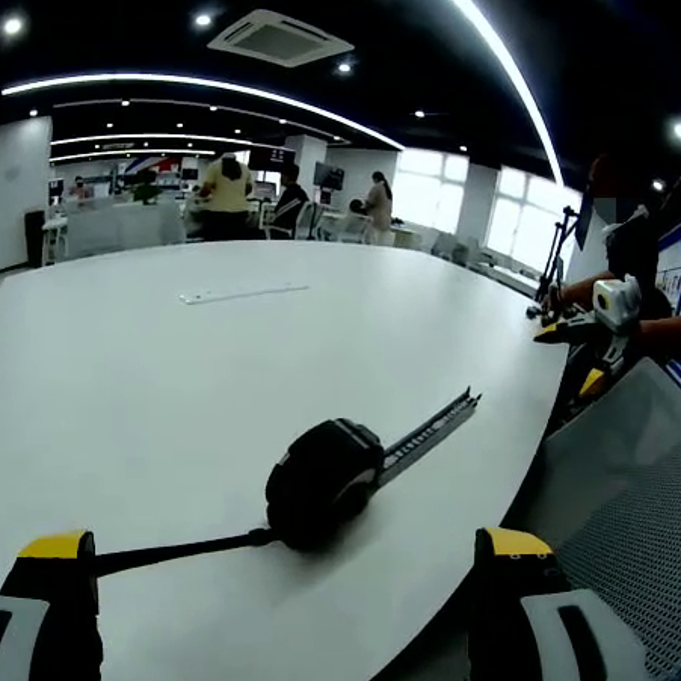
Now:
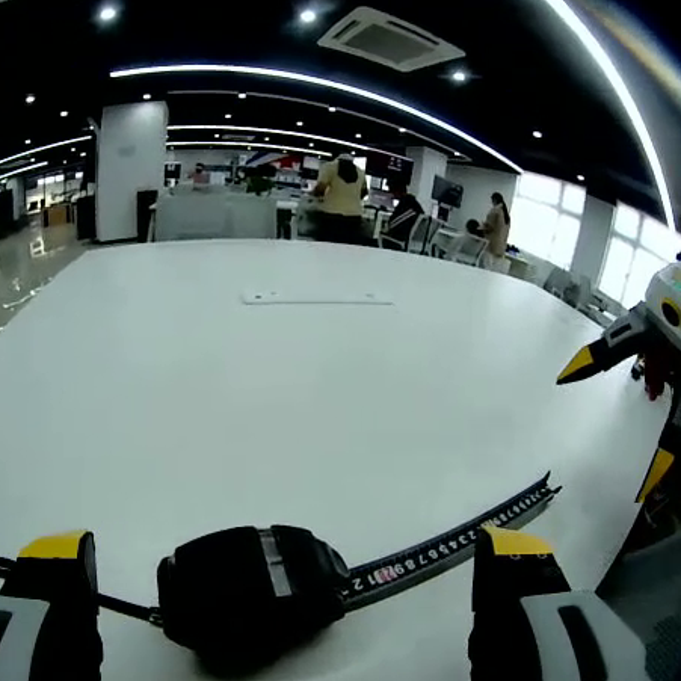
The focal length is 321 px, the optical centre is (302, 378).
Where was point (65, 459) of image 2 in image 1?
[95, 459]
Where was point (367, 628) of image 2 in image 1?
[392, 503]
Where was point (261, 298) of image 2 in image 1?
[200, 298]
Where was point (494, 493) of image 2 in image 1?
[434, 406]
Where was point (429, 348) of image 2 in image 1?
[351, 317]
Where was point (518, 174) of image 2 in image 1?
[399, 151]
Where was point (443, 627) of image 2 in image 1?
[438, 491]
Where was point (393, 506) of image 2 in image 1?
[370, 425]
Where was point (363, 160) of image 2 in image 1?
[246, 156]
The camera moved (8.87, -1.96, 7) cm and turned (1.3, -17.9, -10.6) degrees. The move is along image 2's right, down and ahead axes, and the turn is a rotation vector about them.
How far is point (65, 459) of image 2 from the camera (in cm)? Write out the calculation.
Same point in image 1: (95, 459)
Lens distortion: too large to triangulate
Depth ≈ 21.4 cm
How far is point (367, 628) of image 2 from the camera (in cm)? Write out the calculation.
Same point in image 1: (392, 503)
Lens distortion: too large to triangulate
Depth ≈ 14.6 cm
